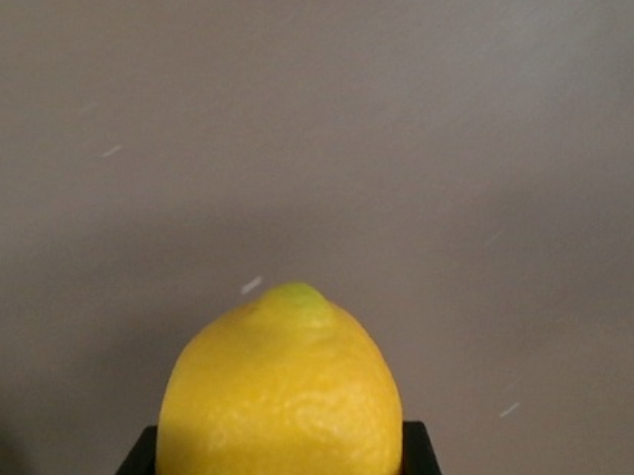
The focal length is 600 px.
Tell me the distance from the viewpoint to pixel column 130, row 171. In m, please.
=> Its depth is about 0.318 m.
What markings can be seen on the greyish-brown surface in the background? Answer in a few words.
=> short, pale streaks
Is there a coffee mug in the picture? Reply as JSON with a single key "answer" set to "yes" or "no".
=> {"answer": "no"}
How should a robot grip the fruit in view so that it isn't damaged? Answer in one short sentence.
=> Hold it around its sides with gentle, steady pressure so the skin isn't bruised.
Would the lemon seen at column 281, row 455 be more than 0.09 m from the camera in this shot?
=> Yes
